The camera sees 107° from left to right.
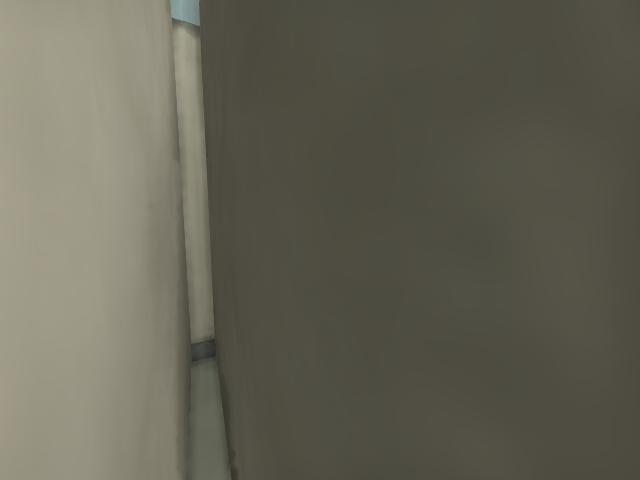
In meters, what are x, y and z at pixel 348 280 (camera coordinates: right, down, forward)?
(0.017, 0.024, 0.140)

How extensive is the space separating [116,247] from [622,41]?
446 mm

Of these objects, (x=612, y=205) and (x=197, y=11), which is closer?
(x=612, y=205)

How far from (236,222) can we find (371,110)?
48.1cm

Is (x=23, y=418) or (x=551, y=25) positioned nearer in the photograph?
(x=551, y=25)

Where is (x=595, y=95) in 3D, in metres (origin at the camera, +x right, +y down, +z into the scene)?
(0.059, -0.031, 0.051)

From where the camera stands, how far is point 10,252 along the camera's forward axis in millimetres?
146

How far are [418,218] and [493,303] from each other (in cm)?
3.8

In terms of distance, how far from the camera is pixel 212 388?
1631mm

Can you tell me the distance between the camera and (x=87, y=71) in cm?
26.8

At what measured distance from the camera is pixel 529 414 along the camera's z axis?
0.06m

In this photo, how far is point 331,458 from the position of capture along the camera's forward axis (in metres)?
0.17

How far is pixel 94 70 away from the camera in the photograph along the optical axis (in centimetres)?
28.7

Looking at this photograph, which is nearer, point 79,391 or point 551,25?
point 551,25

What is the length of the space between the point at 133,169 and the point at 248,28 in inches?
12.37

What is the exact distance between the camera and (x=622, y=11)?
0.05m

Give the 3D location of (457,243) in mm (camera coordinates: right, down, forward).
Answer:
(46, 1, 80)

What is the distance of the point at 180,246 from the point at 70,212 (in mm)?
1345

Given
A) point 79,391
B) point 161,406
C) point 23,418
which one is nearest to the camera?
point 23,418

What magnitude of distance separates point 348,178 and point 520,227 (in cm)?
8.7

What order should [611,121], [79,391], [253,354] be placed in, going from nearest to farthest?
[611,121]
[79,391]
[253,354]

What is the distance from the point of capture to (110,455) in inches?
10.81

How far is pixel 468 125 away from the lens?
75 mm
